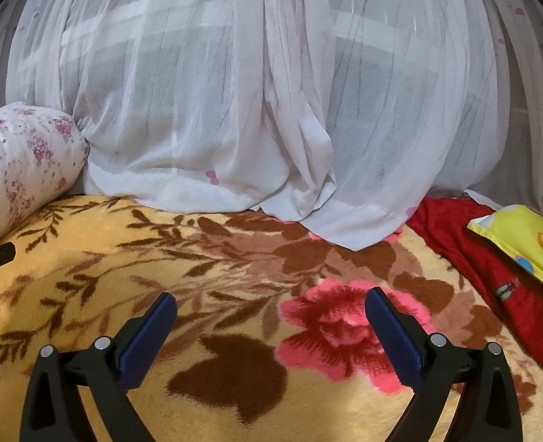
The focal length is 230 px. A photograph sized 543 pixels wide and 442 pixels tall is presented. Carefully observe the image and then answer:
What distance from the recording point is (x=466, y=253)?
1.031 ft

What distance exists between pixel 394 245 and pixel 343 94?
31.0 centimetres

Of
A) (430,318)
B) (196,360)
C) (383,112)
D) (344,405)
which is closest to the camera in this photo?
(344,405)

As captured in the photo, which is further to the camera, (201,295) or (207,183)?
(207,183)

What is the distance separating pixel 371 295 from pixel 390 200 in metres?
0.313

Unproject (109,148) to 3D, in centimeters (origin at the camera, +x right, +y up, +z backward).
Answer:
(-39.7, 18.2, -45.2)

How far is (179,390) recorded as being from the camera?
147mm

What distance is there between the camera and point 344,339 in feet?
0.697

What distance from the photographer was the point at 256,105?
1.199 feet

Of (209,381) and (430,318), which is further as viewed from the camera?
(430,318)

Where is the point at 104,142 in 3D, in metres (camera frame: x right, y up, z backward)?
(-0.414, 0.200, -0.447)

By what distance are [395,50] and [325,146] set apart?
0.290 meters

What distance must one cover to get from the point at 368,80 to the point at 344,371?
489 millimetres

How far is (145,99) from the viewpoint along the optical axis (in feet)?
1.258

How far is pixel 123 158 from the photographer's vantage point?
1.527 ft

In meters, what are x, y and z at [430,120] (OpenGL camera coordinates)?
(0.299, 0.191, -0.336)

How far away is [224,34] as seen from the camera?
0.336 m

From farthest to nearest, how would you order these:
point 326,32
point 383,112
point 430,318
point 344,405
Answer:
point 383,112 > point 326,32 > point 430,318 > point 344,405

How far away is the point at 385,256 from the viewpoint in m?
0.364

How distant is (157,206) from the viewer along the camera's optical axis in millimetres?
439

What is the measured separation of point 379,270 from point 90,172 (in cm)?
70.6

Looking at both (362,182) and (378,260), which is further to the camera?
(362,182)

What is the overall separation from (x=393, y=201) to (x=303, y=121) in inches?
7.96
